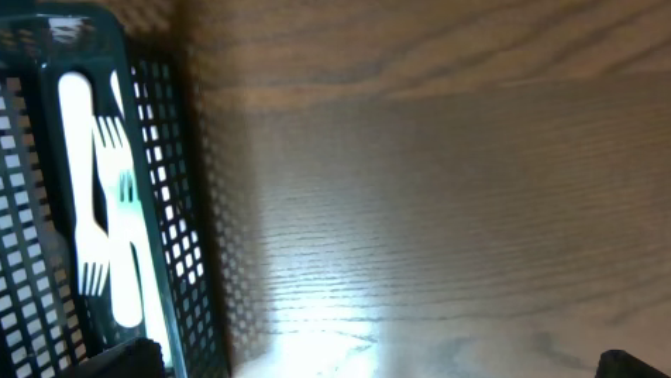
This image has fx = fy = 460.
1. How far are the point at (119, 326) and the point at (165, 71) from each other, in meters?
They're about 0.203m apart.
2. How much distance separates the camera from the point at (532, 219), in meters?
The depth is 0.310m.
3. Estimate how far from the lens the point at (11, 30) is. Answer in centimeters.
25.9cm or so.
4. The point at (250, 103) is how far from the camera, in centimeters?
The point at (250, 103) sits about 32.5cm away.
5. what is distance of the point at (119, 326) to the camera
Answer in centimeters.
Roughly 36.7cm from the viewpoint.
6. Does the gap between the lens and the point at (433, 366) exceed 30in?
no
